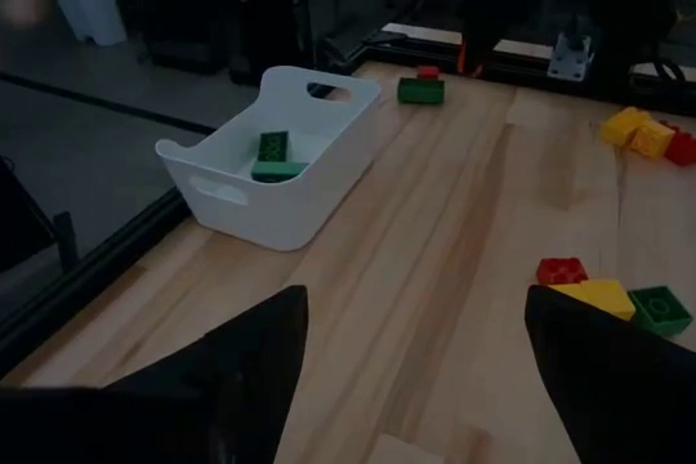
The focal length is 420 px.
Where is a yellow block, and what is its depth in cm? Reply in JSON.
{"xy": [619, 128], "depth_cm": 50.0}
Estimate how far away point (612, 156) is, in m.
0.490
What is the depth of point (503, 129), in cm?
53.0
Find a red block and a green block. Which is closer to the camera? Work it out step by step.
Red block: pixel (558, 270), depth ≈ 33.2 cm
Green block: pixel (664, 317), depth ≈ 30.0 cm
Comparison: 30.0 < 33.2
Closer to the camera: green block
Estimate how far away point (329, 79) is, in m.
0.458
